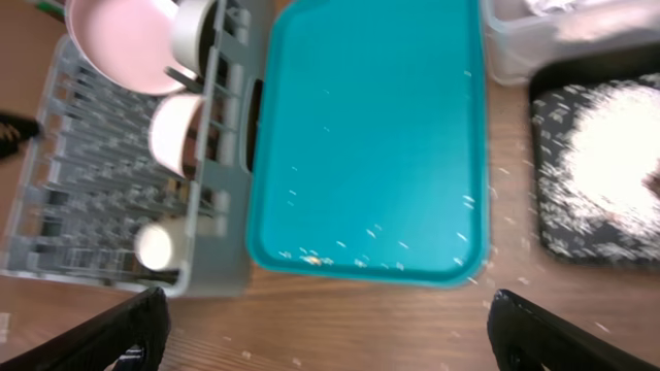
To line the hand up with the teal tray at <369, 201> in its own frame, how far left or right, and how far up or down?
Right 5.0 centimeters / down 11.6 centimeters
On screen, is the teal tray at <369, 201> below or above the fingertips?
Above
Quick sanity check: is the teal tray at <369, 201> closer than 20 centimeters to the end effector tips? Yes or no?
No
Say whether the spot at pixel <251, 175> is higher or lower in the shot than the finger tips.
Higher
